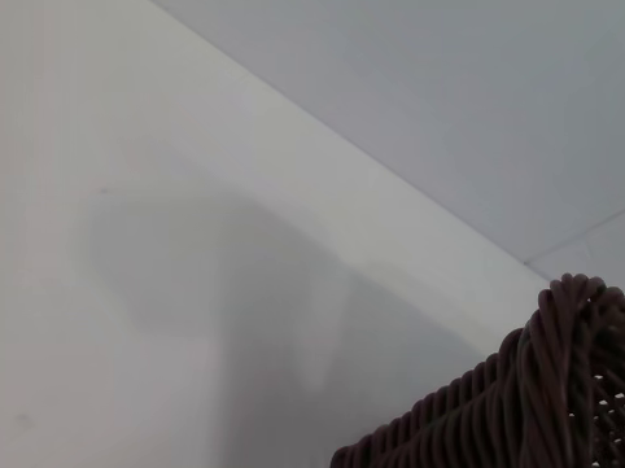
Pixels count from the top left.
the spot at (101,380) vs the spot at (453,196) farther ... The spot at (453,196).
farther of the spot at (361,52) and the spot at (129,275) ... The spot at (361,52).
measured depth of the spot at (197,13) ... 40.3 centimeters.
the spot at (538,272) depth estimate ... 58.6 centimeters.
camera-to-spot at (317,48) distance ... 42.1 centimeters.
